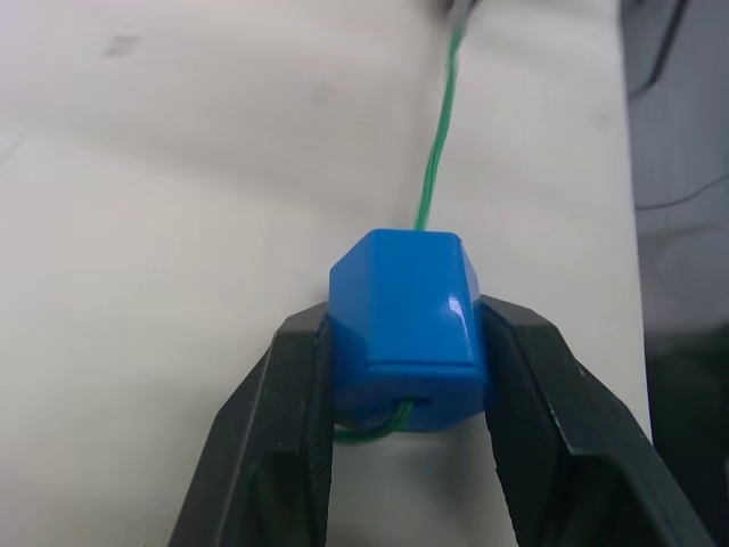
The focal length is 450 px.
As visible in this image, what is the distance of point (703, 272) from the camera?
0.292 metres

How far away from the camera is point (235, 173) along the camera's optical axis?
0.120m

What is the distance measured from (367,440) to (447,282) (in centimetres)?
3.7

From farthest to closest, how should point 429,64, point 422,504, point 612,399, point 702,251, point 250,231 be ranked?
point 702,251 → point 429,64 → point 250,231 → point 422,504 → point 612,399

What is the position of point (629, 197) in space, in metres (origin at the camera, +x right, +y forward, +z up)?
(0.081, 0.138, 0.023)

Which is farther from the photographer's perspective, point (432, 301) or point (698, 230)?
point (698, 230)

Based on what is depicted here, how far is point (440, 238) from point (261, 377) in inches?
1.77

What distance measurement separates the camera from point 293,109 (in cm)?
13.4

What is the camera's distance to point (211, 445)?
62 mm

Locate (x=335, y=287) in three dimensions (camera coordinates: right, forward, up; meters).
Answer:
(-0.007, 0.094, -0.004)

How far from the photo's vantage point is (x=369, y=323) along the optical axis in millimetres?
78

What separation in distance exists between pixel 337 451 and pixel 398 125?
93 mm

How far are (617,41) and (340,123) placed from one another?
0.128 meters

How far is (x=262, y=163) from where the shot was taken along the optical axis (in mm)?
123

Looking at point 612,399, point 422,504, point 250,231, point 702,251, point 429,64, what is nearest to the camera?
point 612,399

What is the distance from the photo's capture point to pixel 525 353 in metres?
0.070

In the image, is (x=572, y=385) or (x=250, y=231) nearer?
(x=572, y=385)

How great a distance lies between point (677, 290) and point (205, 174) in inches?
12.24

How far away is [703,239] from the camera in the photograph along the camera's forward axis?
0.990 feet

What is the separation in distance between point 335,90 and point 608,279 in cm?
9.7

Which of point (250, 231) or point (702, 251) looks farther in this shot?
point (702, 251)

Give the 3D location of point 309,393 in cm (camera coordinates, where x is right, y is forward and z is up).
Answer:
(-0.8, 6.5, -1.8)

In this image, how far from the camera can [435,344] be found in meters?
0.076
